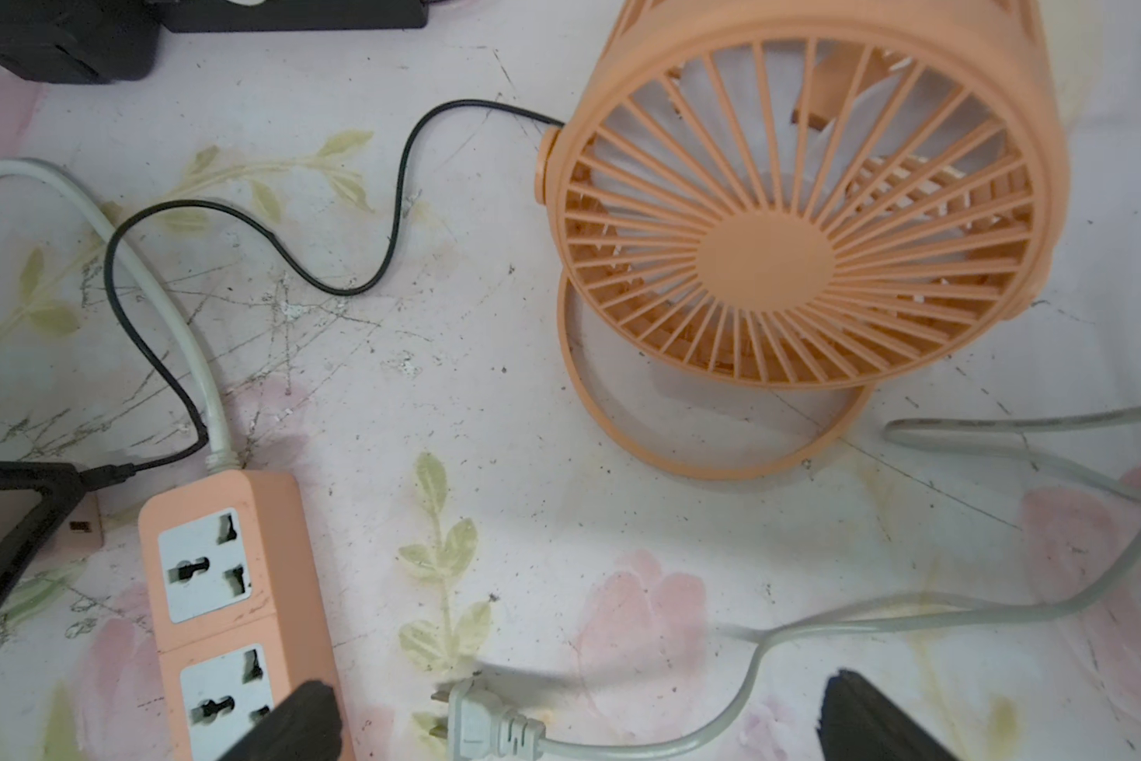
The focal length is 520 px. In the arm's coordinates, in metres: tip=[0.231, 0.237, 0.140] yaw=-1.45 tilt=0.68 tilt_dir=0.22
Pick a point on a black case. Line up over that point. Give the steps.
Black case: pixel (45, 12)
Where the gripper would land: (600, 603)
Gap right in the image ≈ -0.243 m
Gap up in the image ≈ 0.235 m
Image right, in the arm's axes = (cos(yaw), sin(yaw)) = (cos(-1.45), sin(-1.45)) = (0.121, -0.993)
Image up, in the arm's axes = (-sin(yaw), cos(yaw)) = (0.993, 0.121)
Move = gap right × image right + gap up × image up = -0.243 × (0.121, -0.993) + 0.235 × (0.993, 0.121) = (0.204, 0.270) m
Goal = tip + move = (0.231, 0.237) + (0.204, 0.270) = (0.435, 0.507) m
Length of the move = √(0.204² + 0.270²) = 0.338 m
Lined up before the move (within 0.02 m)? 0.338 ≥ 0.02, so no
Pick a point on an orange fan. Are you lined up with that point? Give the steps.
Orange fan: pixel (801, 184)
Where the gripper would land: (600, 603)
Gap right in the image ≈ 0.052 m
Gap up in the image ≈ 0.104 m
Image right, in the arm's axes = (cos(yaw), sin(yaw)) = (cos(-1.45), sin(-1.45)) = (0.121, -0.993)
Image up, in the arm's axes = (-sin(yaw), cos(yaw)) = (0.993, 0.121)
Move = gap right × image right + gap up × image up = 0.052 × (0.121, -0.993) + 0.104 × (0.993, 0.121) = (0.110, -0.039) m
Goal = tip + move = (0.231, 0.237) + (0.110, -0.039) = (0.341, 0.198) m
Length of the move = √(0.110² + (-0.039)²) = 0.117 m
Lined up (within 0.02 m)? 0.117 ≥ 0.02, so no
